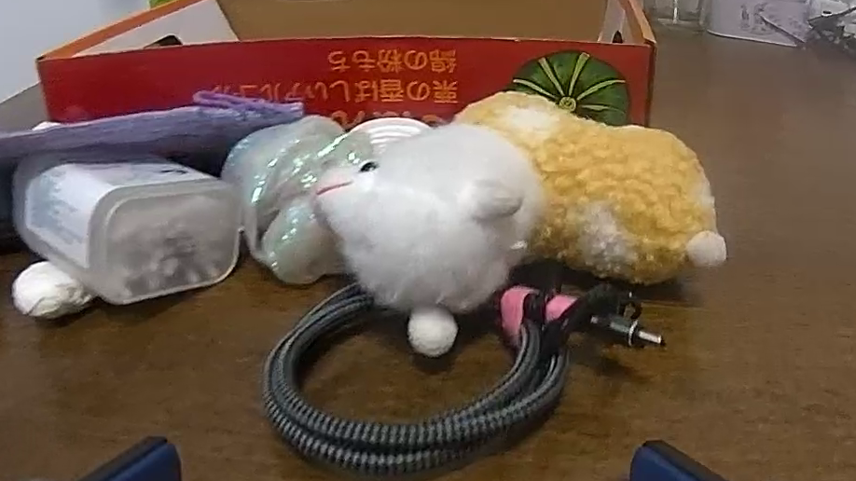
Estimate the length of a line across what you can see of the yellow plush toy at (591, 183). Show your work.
Actual size ~ 5.0 cm
Edges: (569, 265), (607, 126)
Size in pixels = sqrt((607 - 569)**2 + (265 - 126)**2) = 144 px
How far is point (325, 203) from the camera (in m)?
0.210
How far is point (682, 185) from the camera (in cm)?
21.8
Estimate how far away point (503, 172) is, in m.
0.201
